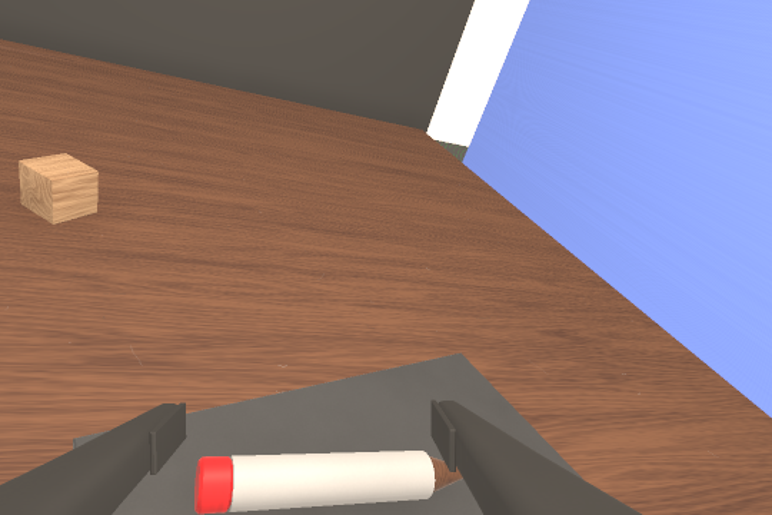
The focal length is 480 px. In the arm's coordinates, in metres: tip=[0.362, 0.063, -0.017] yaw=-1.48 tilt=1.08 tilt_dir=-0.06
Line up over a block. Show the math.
Block: pixel (59, 188)
Going straight down, the gripper lands at: (295, 454)
Error right in the picture ≈ -0.178 m
Error up in the picture ≈ 0.205 m
Picture right, in the arm's axes = (cos(yaw), sin(yaw)) = (cos(-1.48), sin(-1.48)) = (0.091, -0.996)
Picture up, in the arm's axes = (-sin(yaw), cos(yaw)) = (0.996, 0.091)
Move = error right × picture right + error up × picture up = -0.178 × (0.091, -0.996) + 0.205 × (0.996, 0.091) = (0.188, 0.196) m
Goal = tip + move = (0.362, 0.063) + (0.188, 0.196) = (0.550, 0.259) m
Length of the move = √(0.188² + 0.196²) = 0.272 m
Lined up to begin with (within 0.02 m)? 0.272 ≥ 0.02, so no
